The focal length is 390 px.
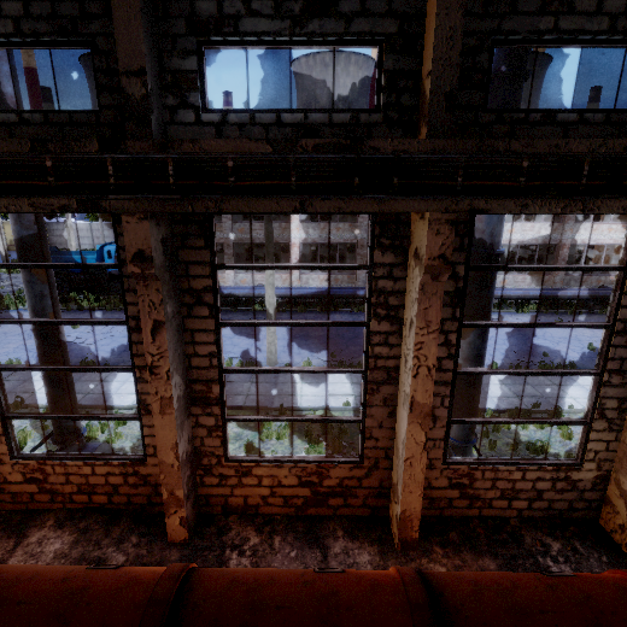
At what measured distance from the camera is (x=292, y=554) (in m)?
7.59

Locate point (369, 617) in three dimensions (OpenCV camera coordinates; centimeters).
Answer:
(62, 341, 439)

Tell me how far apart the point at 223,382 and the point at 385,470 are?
3.82 metres

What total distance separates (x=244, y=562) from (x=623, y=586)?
5852 mm

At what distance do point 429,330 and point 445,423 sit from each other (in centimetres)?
250

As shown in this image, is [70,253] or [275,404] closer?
[275,404]

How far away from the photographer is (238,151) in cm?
538

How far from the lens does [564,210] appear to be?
562cm

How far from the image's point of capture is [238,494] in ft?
27.2

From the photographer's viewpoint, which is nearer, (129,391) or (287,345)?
(129,391)

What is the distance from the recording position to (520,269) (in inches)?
272

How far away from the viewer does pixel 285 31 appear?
19.0 ft

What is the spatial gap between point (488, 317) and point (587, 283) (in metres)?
24.2

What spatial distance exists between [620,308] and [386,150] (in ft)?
17.5

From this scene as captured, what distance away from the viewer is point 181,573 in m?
4.91

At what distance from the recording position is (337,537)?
7.96m

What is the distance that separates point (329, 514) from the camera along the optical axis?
27.7 ft

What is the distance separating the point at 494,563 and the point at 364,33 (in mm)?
9545

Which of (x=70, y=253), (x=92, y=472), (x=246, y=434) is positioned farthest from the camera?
(x=70, y=253)

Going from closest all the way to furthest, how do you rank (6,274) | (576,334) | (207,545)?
(207,545)
(576,334)
(6,274)

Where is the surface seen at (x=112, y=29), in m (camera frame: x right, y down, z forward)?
(-3.07, -4.34, 5.78)

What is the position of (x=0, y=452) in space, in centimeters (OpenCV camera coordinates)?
(-653, 290, 799)

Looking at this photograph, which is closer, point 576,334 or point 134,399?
point 134,399
